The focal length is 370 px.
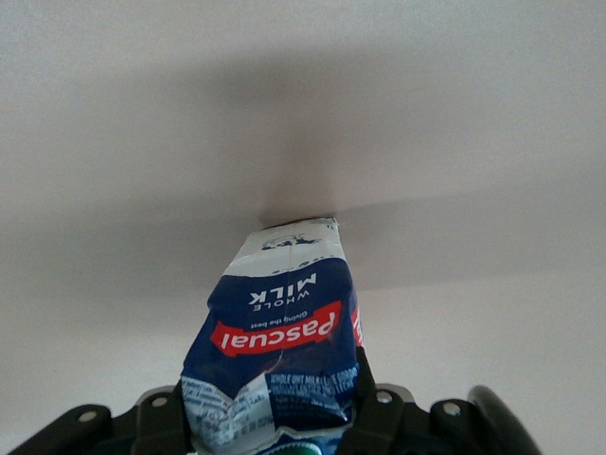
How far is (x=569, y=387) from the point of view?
364 mm

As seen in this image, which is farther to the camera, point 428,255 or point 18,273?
point 18,273

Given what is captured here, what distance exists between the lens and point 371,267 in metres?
0.316

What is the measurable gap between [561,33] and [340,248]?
7.25 inches

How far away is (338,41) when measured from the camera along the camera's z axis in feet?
0.760

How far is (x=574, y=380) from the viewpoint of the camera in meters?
0.359

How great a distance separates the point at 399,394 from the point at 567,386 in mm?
356

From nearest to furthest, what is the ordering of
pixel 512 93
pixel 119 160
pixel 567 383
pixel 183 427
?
pixel 183 427 < pixel 512 93 < pixel 119 160 < pixel 567 383

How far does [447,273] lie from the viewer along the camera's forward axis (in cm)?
31.1

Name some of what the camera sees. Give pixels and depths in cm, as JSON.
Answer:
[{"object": "milk", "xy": [283, 313], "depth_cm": 16.0}]

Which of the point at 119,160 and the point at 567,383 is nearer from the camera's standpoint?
the point at 119,160

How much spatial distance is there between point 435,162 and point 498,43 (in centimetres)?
8.2

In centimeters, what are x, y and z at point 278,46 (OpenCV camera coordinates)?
(-1.7, -11.8, 23.7)

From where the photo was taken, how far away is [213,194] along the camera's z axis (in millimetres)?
296

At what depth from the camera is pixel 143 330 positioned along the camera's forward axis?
0.387m

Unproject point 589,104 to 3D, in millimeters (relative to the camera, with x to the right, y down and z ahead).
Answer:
(184, -80, 235)

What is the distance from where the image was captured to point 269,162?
27.8 cm

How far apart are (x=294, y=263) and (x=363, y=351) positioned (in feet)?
0.262
